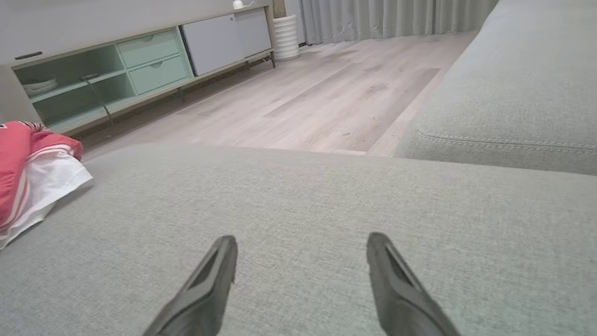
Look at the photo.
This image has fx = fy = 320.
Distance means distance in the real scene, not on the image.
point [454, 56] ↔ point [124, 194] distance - 2.5 meters
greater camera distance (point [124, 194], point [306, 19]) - point [306, 19]
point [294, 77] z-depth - 2.5 meters
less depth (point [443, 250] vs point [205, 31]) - point [443, 250]
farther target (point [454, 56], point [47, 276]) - point [454, 56]
